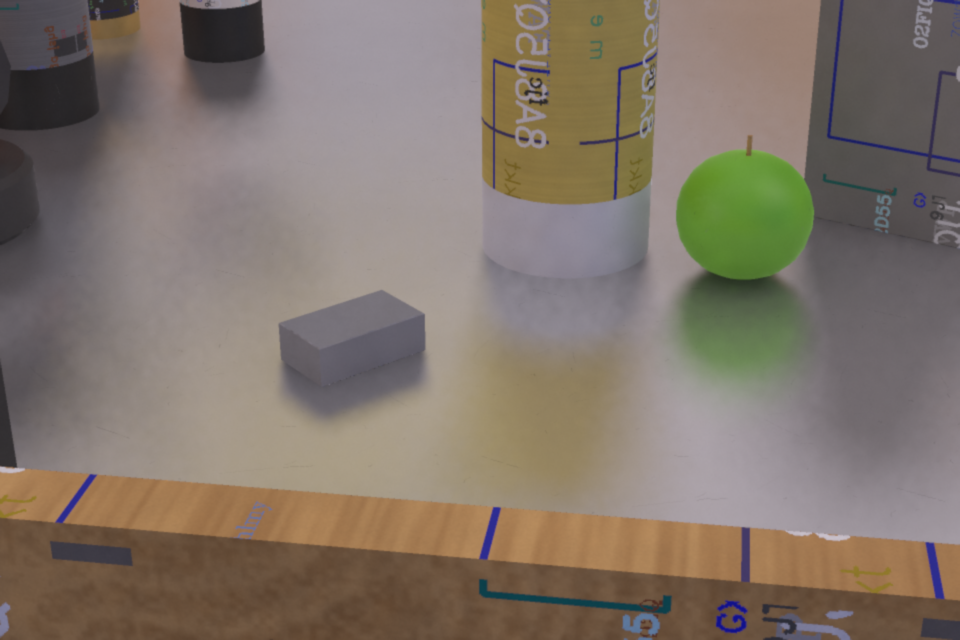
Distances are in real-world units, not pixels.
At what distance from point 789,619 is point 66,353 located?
1.539 feet

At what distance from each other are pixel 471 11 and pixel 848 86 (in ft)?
1.649

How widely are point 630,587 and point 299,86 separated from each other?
802 millimetres

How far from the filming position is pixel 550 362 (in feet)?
2.282

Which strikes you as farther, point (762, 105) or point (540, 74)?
point (762, 105)

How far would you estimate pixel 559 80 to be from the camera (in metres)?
0.734

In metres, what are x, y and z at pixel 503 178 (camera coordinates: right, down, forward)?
(0.012, -0.071, 0.771)

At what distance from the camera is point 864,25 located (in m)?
0.793

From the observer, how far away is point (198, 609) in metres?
0.336

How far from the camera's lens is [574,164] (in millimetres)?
752

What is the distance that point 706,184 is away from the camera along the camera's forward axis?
0.749 metres

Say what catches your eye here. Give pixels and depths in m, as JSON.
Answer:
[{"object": "block", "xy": [352, 337], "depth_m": 0.676}]

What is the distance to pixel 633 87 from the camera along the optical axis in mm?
747

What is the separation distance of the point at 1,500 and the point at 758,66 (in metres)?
0.858

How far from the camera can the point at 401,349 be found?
697 millimetres

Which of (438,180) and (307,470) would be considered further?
(438,180)

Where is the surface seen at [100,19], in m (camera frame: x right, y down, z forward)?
(-0.290, -0.229, 1.176)

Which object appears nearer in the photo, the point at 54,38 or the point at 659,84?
the point at 54,38
